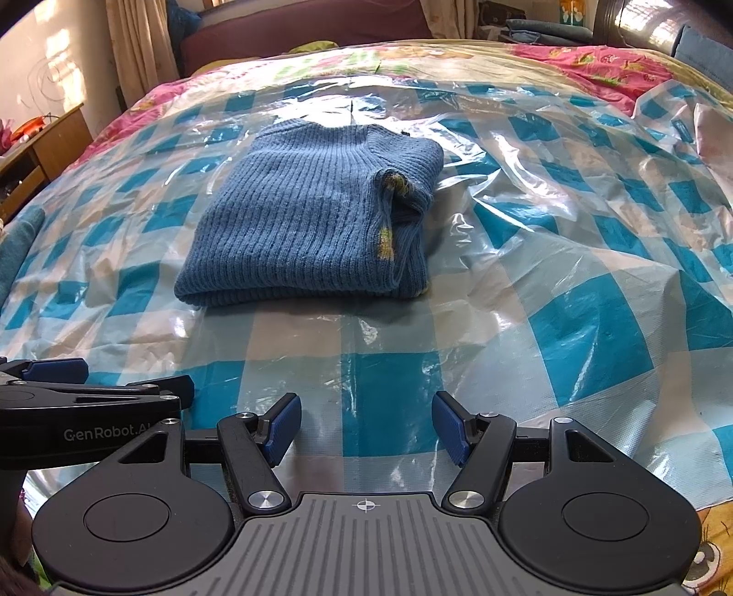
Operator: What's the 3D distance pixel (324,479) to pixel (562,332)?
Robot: Estimated: 0.138m.
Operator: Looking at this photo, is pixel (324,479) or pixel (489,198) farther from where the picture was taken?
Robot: Pixel (489,198), I'd say.
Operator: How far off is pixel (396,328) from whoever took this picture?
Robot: It's 0.199m away.
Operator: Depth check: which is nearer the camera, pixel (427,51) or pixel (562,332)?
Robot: Pixel (562,332), I think.
